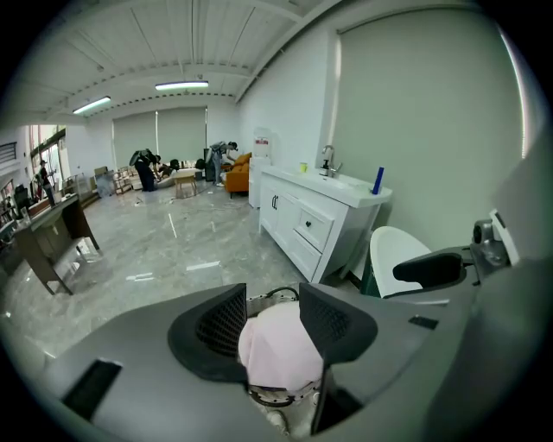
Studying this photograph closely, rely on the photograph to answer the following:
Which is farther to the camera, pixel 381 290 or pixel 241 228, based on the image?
pixel 241 228

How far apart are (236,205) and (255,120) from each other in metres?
1.989

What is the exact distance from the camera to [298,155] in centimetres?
144.8

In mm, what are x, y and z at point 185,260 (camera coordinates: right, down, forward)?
(-868, 375, 1082)

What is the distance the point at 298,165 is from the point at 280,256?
3.528 ft

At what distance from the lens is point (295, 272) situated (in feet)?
3.660

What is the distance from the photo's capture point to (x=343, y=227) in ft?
1.888

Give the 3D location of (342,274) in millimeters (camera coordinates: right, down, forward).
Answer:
(614, 485, 1074)

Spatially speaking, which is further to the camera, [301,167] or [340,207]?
[301,167]

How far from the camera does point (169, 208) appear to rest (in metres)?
2.007

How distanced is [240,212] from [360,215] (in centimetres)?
177.1

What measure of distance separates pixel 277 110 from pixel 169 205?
2547 millimetres

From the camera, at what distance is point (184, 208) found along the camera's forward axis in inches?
81.10

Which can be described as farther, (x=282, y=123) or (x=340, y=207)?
(x=282, y=123)

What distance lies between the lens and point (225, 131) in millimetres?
3717

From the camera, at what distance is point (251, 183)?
85.80 inches

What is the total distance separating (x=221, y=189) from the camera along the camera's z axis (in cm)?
320.0

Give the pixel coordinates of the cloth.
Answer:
[277, 350]
